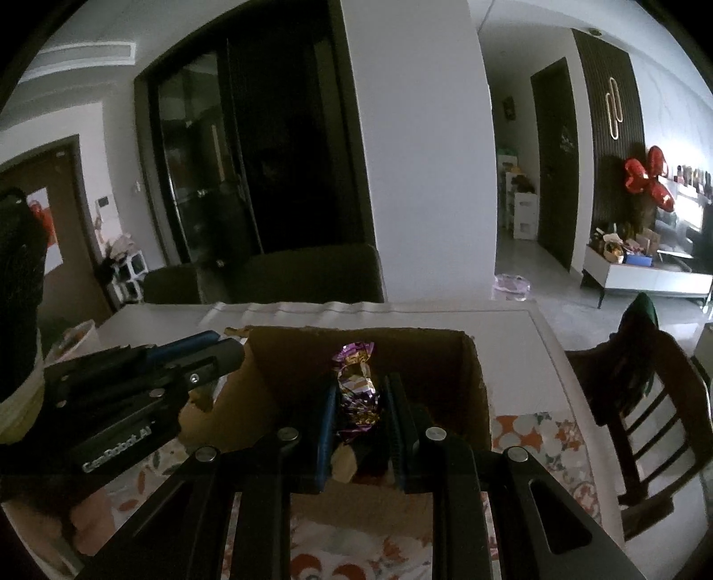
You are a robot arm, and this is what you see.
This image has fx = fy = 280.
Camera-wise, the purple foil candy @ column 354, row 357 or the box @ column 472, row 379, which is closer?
purple foil candy
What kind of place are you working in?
You are working at a table inside a home, with a living area in the background.
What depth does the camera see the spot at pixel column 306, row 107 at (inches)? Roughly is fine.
45
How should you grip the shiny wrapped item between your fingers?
Gently, without tearing the wrapper.
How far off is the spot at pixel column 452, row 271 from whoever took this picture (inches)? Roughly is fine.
52
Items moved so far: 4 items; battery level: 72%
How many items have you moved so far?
You have moved 4 items so far.
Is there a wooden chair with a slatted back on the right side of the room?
Yes, a wooden chair with a slatted back is on the right.
